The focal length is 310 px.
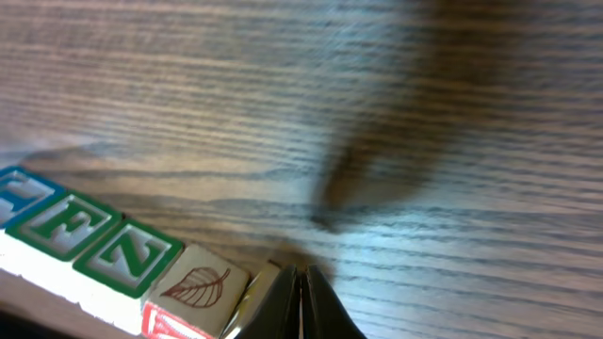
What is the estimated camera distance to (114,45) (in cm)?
9.2

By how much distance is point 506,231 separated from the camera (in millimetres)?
85

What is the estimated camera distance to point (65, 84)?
106mm

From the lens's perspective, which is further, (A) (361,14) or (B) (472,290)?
(B) (472,290)

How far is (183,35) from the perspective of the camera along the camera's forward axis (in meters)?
0.083

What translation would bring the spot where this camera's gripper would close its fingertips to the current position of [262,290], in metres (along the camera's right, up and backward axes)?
(-0.014, -0.014, -0.027)

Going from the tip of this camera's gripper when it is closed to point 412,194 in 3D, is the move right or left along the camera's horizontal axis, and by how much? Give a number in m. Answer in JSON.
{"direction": "right", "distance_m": 0.033}

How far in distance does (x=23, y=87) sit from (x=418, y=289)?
163 mm

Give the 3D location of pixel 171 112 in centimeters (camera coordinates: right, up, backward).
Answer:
(-4.1, 1.8, -9.9)

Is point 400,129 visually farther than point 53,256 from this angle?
No

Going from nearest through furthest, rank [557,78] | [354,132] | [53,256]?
1. [557,78]
2. [354,132]
3. [53,256]

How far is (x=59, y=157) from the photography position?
13.0cm

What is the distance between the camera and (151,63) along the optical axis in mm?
91

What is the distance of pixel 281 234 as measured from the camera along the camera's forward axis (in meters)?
0.114

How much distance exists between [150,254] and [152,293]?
0.058 feet

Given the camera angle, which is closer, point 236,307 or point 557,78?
point 557,78

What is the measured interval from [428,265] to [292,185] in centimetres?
5.2

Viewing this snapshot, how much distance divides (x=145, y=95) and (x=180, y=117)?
0.013 metres

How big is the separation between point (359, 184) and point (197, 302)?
0.078 meters

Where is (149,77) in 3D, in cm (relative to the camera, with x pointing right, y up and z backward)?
(-4.6, 2.8, -9.4)

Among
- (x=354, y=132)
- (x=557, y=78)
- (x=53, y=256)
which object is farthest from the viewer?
(x=53, y=256)

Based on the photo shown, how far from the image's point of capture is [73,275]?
4.57 inches

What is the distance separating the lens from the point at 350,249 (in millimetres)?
107

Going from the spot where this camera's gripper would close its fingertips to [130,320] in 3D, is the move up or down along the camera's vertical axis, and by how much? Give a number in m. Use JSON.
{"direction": "down", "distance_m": 0.026}

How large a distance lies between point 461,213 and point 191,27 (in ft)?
0.297

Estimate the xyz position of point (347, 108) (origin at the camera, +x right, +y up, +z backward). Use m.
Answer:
(0.013, 0.016, -0.080)

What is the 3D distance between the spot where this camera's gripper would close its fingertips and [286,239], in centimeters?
2.2
